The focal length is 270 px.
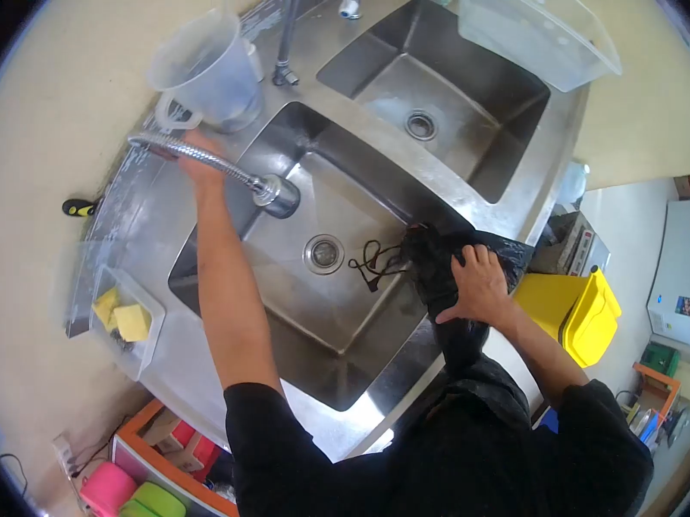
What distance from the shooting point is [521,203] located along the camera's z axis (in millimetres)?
453

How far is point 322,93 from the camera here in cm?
45.4

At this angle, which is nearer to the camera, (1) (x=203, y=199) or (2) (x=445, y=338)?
(1) (x=203, y=199)

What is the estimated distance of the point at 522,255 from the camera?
1.456ft

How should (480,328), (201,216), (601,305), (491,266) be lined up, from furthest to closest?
(601,305)
(480,328)
(491,266)
(201,216)

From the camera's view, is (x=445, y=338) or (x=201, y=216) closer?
(x=201, y=216)

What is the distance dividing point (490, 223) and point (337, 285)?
18.39 inches

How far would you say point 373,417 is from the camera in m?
0.477

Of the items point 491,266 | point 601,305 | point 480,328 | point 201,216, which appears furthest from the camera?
point 601,305

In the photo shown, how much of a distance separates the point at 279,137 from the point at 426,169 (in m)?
0.452

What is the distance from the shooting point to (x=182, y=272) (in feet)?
1.500

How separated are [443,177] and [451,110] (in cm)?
51.7

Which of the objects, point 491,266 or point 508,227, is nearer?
point 491,266

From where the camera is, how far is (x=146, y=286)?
1.466 feet

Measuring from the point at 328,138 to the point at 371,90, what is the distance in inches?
8.80

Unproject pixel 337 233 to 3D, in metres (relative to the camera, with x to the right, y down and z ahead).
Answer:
(-0.023, -0.072, 0.765)

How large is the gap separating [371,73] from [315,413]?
0.987 metres

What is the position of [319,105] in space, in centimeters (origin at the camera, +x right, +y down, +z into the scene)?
(-5.2, -29.7, 45.5)

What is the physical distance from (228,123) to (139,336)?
0.470m

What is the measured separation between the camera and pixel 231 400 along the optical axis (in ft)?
0.764

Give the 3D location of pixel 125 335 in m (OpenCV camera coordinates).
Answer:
(-0.495, 0.168, 0.423)

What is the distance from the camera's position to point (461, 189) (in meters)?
0.460

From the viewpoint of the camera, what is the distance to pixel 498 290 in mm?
349
